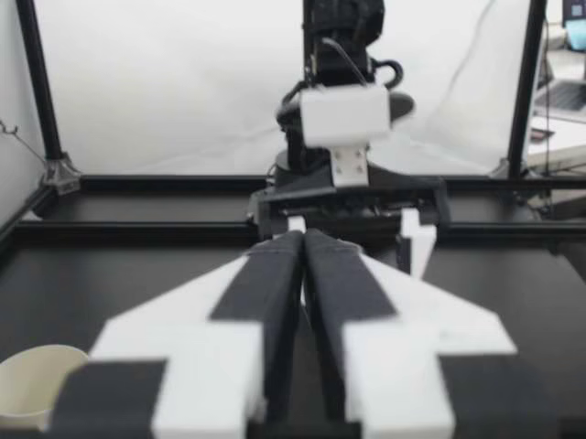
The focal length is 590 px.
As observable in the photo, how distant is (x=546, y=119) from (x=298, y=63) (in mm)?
607

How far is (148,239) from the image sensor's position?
715mm

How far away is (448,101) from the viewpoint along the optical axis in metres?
0.88

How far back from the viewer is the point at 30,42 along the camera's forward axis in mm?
743

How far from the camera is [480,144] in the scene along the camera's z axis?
90.7 cm

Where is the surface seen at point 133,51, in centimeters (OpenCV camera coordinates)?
(-24.6, -22.8, 80.7)

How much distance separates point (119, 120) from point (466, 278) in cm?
53.3

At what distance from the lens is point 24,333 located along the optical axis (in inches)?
22.21

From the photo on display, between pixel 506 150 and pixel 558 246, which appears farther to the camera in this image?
pixel 506 150

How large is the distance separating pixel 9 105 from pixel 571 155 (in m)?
0.91

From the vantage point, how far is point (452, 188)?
868 mm

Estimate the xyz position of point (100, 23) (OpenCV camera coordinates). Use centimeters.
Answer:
(-28.3, -26.0, 78.2)

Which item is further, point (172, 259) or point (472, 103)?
point (472, 103)

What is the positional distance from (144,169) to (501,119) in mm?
548

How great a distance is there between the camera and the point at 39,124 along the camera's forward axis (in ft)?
2.56

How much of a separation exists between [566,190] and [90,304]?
0.71 metres

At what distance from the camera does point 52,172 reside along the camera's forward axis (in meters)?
0.78

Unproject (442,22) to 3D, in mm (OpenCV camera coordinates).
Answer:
(187, -276, 828)

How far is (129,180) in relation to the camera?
81.2 cm

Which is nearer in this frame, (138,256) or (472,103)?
(138,256)

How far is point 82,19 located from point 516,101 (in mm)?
621
